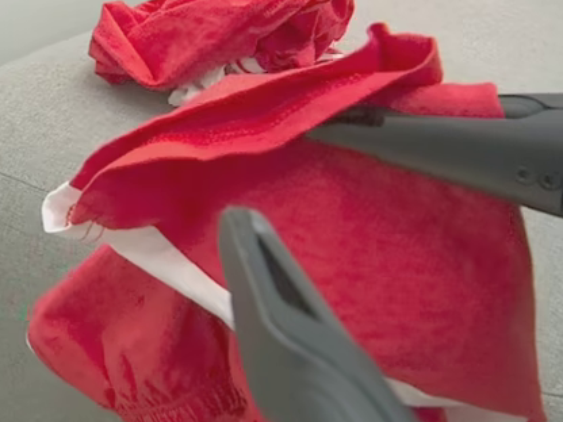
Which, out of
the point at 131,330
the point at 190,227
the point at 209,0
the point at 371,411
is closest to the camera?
the point at 371,411

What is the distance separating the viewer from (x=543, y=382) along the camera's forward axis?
350mm

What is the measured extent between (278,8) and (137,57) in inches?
4.30

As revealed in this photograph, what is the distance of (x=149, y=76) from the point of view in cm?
45.3

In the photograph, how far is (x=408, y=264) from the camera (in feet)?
0.711

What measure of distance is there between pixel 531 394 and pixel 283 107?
0.114 meters

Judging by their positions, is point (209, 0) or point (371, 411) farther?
point (209, 0)

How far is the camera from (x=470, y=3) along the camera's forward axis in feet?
2.814

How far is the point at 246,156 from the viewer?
0.211 meters

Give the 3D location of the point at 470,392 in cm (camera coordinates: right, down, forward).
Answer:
(5.4, 5.4, 21.9)

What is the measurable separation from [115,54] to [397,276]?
1.027 feet

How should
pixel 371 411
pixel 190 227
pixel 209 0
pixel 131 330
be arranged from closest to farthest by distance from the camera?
pixel 371 411, pixel 190 227, pixel 131 330, pixel 209 0

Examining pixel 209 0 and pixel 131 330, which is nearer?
pixel 131 330

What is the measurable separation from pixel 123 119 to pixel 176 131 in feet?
0.850

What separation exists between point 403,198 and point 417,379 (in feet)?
0.180

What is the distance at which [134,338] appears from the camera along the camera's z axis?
9.29 inches

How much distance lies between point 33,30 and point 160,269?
0.842 meters

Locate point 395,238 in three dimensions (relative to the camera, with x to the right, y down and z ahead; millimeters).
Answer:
(33, 8, 217)

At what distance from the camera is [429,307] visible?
0.216 meters

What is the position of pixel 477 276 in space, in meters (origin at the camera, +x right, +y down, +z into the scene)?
(0.056, 0.019, 0.216)

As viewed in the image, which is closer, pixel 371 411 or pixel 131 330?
pixel 371 411

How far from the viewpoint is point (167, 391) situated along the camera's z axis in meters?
0.235

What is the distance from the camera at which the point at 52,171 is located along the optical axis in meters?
0.416
